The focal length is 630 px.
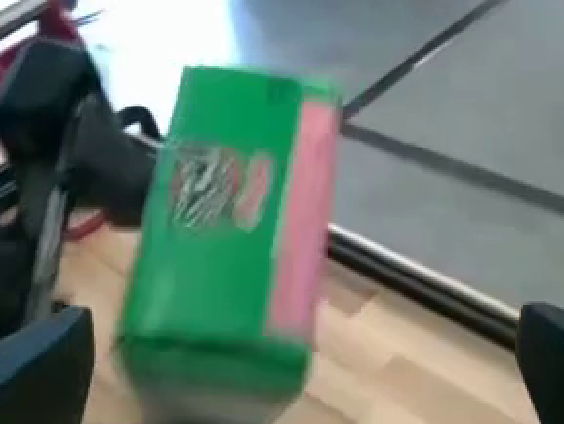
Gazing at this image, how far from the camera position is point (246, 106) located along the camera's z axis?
139 millimetres

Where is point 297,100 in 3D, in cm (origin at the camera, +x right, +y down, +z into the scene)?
(0.3, -2.4, 14.1)

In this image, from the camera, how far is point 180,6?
3.41 m

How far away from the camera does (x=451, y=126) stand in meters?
2.21

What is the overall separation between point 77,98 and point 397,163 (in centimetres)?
194.3

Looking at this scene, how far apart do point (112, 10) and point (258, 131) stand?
371.2cm

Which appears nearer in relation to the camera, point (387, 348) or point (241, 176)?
point (241, 176)

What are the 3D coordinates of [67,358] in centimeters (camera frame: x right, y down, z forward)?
(-3.2, 2.2, 9.3)

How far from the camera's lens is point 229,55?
2883 millimetres

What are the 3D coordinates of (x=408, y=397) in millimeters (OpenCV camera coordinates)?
(99, 146, 499)

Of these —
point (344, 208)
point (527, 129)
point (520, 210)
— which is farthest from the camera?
point (527, 129)

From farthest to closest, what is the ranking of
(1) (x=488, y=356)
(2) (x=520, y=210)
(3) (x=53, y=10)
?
(2) (x=520, y=210) → (3) (x=53, y=10) → (1) (x=488, y=356)

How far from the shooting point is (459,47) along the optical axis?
261.0 cm

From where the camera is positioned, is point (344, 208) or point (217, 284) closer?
point (217, 284)

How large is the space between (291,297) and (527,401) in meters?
0.42

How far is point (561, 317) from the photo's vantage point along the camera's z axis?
0.324 feet

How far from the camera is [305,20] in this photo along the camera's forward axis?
303.0cm

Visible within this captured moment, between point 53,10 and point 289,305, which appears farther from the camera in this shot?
point 53,10

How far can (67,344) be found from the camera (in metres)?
0.09

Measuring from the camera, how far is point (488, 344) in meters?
0.52

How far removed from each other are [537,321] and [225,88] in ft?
0.26

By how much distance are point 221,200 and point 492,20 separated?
287.1 cm

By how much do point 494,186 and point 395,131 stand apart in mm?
436
